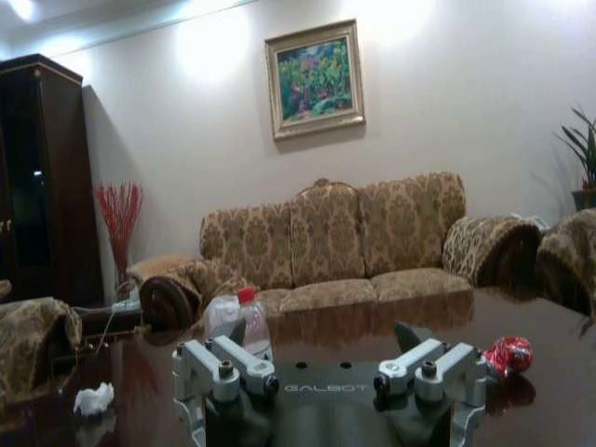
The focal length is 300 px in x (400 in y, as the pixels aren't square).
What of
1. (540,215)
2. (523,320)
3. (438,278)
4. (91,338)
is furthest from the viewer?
(540,215)

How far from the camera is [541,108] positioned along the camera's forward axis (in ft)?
7.877

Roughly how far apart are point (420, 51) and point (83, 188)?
3.159 metres

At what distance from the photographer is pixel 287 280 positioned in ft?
7.568

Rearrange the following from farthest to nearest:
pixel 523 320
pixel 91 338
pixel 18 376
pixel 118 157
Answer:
pixel 118 157 > pixel 91 338 > pixel 18 376 > pixel 523 320

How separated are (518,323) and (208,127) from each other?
8.487 ft

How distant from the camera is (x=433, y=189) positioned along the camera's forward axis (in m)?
2.211

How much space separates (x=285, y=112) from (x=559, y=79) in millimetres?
2208

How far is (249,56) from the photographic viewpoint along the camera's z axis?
2.711 meters

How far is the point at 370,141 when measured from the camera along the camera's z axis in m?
2.599

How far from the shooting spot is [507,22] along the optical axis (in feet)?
7.917

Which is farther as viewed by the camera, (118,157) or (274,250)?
(118,157)

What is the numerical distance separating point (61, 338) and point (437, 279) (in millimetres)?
1986

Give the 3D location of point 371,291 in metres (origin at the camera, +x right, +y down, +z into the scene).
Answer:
(0.412, 0.272, 1.753)

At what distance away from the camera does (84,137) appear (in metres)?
2.878

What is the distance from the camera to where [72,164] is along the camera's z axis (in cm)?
272.1

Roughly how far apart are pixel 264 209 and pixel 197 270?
25.89 inches

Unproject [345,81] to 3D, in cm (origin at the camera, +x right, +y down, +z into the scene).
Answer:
(38.7, -95.2, 259.2)

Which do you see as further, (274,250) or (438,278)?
(274,250)

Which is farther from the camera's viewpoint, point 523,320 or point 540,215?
point 540,215

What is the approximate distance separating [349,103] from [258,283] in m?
1.379

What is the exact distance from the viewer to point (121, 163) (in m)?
2.902

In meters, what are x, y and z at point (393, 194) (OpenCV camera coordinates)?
(0.700, -0.198, 2.264)
